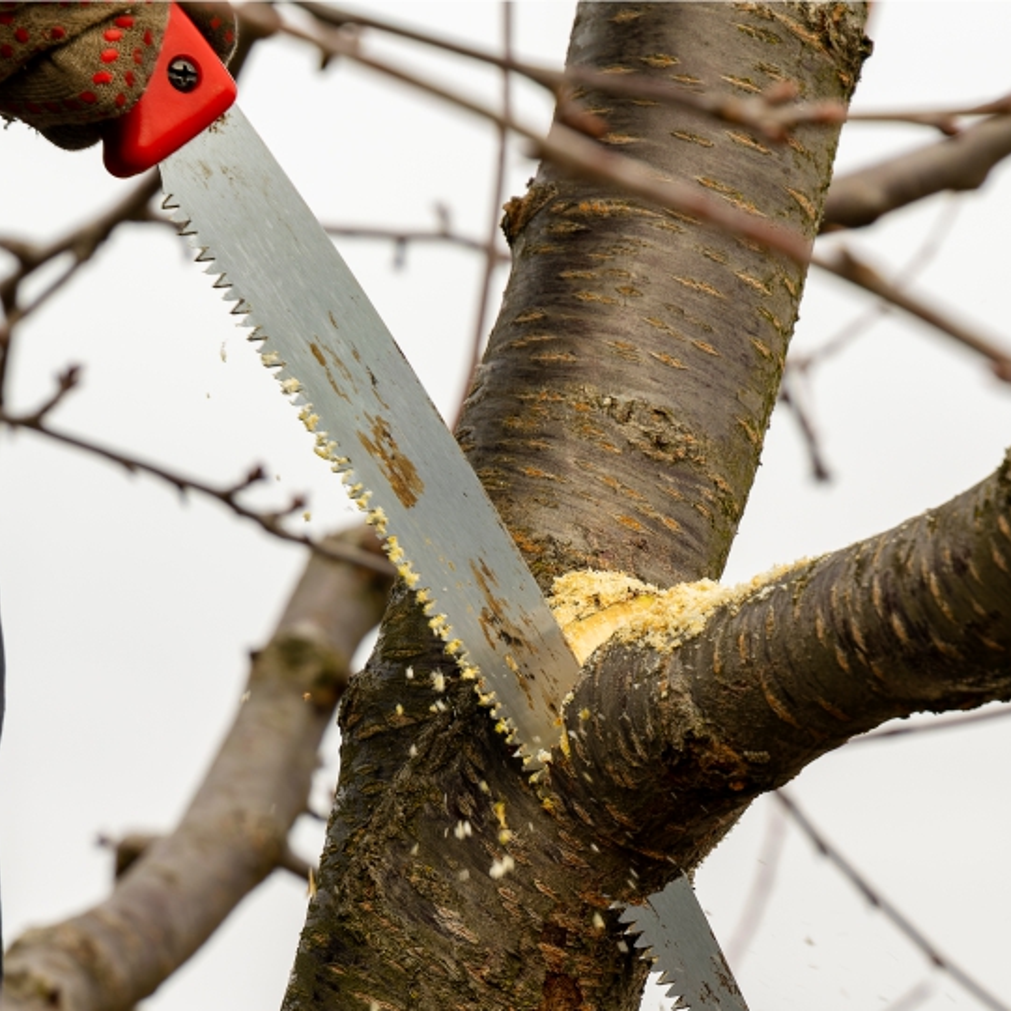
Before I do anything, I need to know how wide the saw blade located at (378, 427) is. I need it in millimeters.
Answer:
37 millimeters
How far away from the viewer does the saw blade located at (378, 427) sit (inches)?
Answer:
26.6 inches
